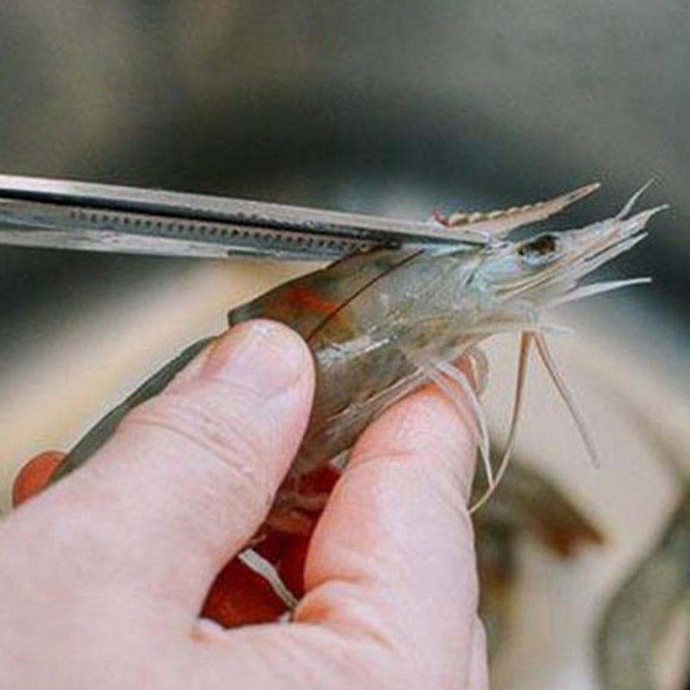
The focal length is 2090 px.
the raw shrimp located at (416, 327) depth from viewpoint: 34 cm
